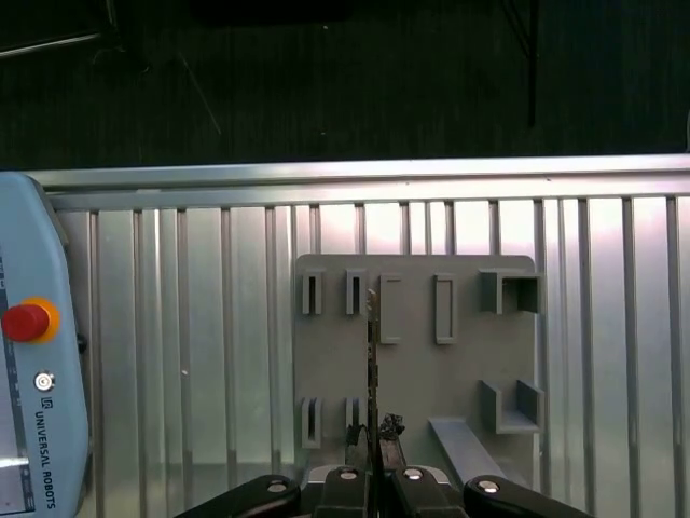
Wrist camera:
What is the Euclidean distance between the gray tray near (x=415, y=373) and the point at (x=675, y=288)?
Approximately 9.6 inches.
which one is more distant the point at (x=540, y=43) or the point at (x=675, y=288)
The farther one is the point at (x=540, y=43).
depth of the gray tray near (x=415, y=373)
Close to 14.6 inches.
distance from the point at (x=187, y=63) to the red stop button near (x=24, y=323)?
I get 41.4 inches.
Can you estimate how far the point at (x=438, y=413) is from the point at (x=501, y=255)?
It comes to 5.8 inches.
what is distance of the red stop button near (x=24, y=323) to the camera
Around 12.7 inches.
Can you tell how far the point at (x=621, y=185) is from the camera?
Its depth is about 14.8 inches.
